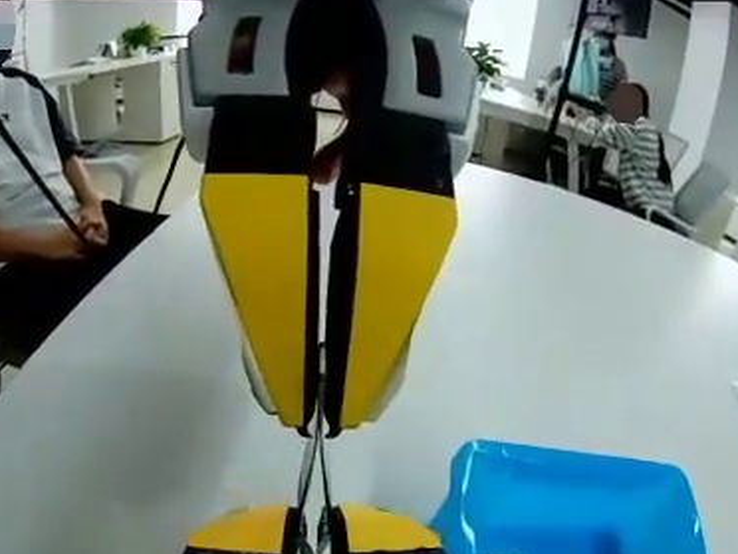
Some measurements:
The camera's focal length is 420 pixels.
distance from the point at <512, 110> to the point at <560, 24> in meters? 2.34
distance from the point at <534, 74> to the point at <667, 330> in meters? 3.97
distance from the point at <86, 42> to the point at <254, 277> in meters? 4.60
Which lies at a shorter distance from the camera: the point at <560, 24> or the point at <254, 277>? point at <254, 277>
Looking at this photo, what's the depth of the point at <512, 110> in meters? 1.93
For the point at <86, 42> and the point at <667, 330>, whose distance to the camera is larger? point at <86, 42>
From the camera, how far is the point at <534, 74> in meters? 3.50
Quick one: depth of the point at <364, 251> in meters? 0.08
